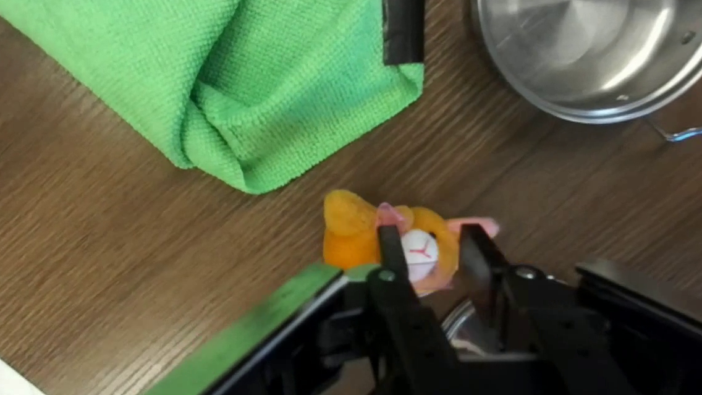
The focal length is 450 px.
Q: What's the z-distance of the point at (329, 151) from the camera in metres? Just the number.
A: 0.193
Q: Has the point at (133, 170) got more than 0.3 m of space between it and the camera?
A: nope
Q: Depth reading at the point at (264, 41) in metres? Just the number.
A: 0.186
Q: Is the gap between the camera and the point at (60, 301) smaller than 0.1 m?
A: nope
